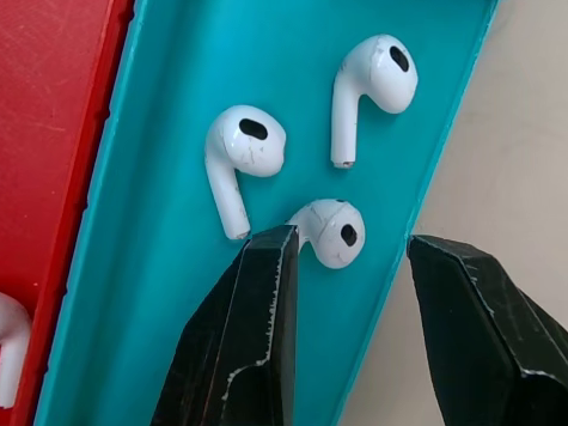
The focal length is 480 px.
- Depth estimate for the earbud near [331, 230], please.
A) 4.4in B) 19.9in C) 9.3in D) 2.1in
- A)
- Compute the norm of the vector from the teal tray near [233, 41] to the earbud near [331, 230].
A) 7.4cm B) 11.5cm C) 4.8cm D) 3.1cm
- C)
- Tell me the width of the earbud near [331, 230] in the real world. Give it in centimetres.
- 1.8cm
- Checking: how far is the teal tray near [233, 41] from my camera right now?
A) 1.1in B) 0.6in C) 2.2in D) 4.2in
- D)
